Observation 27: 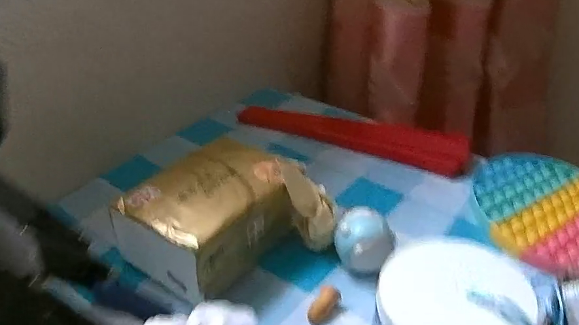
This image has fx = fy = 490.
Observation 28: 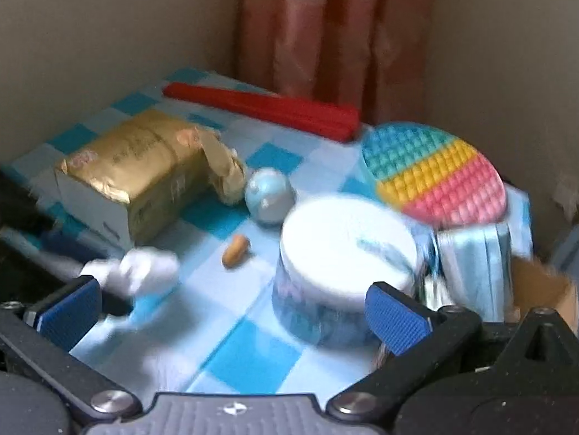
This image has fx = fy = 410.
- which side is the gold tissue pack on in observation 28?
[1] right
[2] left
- 2
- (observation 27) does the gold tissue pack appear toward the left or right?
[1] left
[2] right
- 1
